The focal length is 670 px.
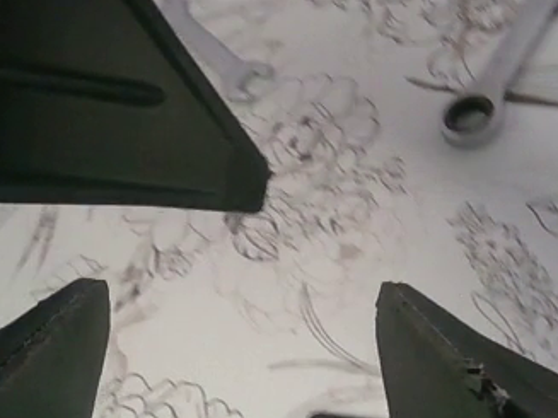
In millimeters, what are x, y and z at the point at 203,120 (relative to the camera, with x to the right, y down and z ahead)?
(-17, -20, 149)

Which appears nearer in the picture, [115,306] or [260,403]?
[260,403]

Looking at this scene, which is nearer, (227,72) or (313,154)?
(313,154)

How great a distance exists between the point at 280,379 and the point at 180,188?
0.199 meters

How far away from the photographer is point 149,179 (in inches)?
5.71

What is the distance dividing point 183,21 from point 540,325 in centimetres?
38.0

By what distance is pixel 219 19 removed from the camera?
527 millimetres

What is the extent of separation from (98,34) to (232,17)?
0.404 metres

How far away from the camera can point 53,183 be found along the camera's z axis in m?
0.133

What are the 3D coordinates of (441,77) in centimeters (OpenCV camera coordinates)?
(9.4, -7.6, 39.3)

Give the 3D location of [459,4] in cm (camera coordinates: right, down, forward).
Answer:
(11.2, -12.7, 42.0)

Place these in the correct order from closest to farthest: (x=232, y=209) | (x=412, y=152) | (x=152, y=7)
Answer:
(x=152, y=7), (x=232, y=209), (x=412, y=152)

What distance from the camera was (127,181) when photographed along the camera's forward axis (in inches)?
5.62

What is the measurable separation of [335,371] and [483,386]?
234mm

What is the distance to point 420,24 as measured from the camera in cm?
42.5

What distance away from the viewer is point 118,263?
420 mm

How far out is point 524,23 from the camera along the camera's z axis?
380 millimetres

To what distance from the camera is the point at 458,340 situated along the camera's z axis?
4.18 inches

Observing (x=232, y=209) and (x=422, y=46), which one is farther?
(x=422, y=46)

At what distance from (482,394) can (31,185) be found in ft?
0.298

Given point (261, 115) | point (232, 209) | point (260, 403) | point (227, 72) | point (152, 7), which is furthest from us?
point (227, 72)

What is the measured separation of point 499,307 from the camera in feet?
0.988

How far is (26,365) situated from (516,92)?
326mm
